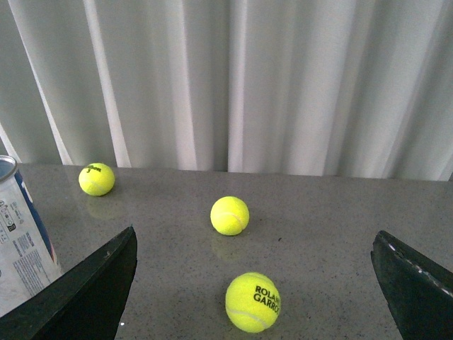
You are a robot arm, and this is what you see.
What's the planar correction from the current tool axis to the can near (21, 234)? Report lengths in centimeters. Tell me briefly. Shift 19.7 centimeters to the left and 10.8 centimeters down.
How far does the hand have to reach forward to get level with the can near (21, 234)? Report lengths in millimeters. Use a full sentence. Along where the gripper points, the separation between its tips and the can near (21, 234) is 118 millimeters.
